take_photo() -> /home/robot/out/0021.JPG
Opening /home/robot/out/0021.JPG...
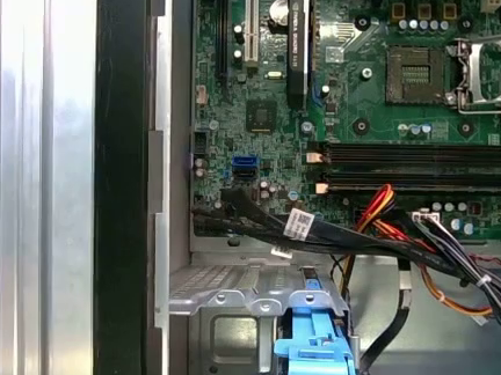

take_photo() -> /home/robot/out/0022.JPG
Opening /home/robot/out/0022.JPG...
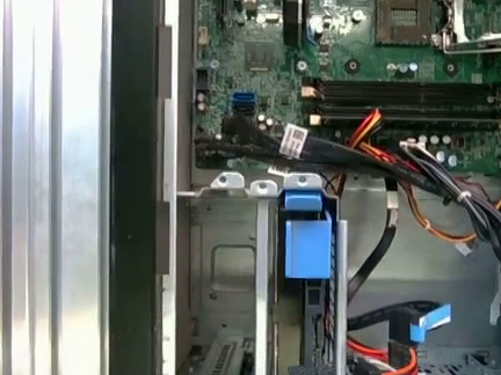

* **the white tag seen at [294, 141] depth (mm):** 277
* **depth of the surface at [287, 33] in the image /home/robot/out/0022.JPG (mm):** 304
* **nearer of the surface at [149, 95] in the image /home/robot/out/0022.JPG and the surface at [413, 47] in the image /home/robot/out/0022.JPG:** surface at [149, 95] in the image /home/robot/out/0022.JPG
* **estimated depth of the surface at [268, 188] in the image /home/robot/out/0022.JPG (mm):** 209
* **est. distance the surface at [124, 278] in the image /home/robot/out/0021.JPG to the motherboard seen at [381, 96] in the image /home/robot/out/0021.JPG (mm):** 228
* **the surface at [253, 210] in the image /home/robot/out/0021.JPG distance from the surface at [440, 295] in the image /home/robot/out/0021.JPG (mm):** 151
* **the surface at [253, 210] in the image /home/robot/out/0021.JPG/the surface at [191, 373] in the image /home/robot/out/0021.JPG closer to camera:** surface at [253, 210] in the image /home/robot/out/0021.JPG
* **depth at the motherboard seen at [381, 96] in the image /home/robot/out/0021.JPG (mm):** 325
